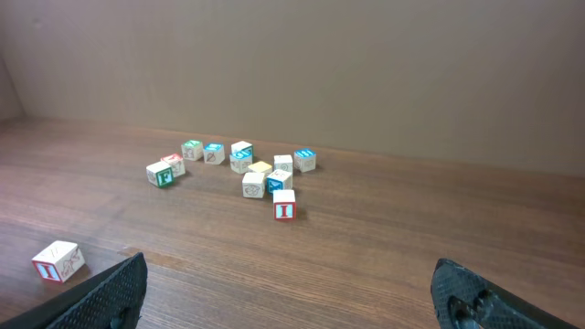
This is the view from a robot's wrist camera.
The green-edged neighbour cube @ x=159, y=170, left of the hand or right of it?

left

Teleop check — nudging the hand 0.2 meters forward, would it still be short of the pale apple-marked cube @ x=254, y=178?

yes

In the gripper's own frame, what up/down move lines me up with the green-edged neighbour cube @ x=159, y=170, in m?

down 0.142 meters

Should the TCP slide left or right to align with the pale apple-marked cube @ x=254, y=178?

left

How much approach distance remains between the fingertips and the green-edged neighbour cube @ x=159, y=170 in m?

0.366 meters

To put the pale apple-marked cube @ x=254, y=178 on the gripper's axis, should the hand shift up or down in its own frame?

down

